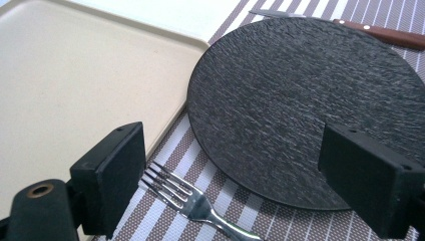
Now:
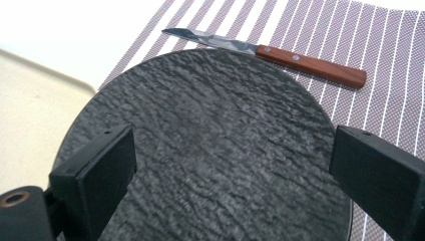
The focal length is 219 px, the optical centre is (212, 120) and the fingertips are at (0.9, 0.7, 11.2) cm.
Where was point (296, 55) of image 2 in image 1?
[367, 25]
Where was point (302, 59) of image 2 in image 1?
[372, 28]
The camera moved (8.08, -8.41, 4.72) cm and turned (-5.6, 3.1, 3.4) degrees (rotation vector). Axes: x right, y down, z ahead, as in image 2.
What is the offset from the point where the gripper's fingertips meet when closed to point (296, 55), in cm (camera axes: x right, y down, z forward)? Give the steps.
In image 1: (367, 25)
Lens distortion: small
Corrected for the turn = (367, 25) rotated by (5.6, -3.1, -3.4) degrees = (350, -7)
Disparity in y = -7 - 55 = -62 px
Pixels from centre = -7 - 120 = -127 px
Depth = (focal length × move down - pixels from centre × move ahead) / disparity = (219 × (-8.41) - (-127) × 4.72) / (-62) = (-1841.79 - (-599.44)) / (-62) = -1242.35 / (-62) = 20.0 cm
Right of the camera = (x - centre x) × depth / focal length = (296 - 212) × 20.0 / 219 = 7.7 cm
Down from the camera = (y - centre y) × depth / focal length = (55 - 120) × 20.0 / 219 = -5.9 cm
Offset = (right, down, depth) - fingertips = (7.7, -5.9, 20.0) - (0.9, 0.7, 11.2) = (6.8, -6.6, 8.8) cm
Would the fingertips close on that exact spot? no
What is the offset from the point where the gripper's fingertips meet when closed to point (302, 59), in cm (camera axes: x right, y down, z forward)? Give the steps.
In image 1: (372, 28)
Lens distortion: small
Corrected for the turn = (372, 28) rotated by (5.6, -3.1, -3.4) degrees = (355, -4)
Disparity in y = -4 - 59 = -63 px
Pixels from centre = -4 - 120 = -124 px
Depth = (focal length × move down - pixels from centre × move ahead) / disparity = (219 × (-8.41) - (-124) × 4.72) / (-63) = (-1841.79 - (-585.28)) / (-63) = -1256.51 / (-63) = 19.9 cm
Right of the camera = (x - centre x) × depth / focal length = (302 - 212) × 19.9 / 219 = 8.2 cm
Down from the camera = (y - centre y) × depth / focal length = (59 - 120) × 19.9 / 219 = -5.5 cm
Offset = (right, down, depth) - fingertips = (8.2, -5.5, 19.9) - (0.9, 0.7, 11.2) = (7.3, -6.2, 8.7) cm
Would the fingertips close on that exact spot? no
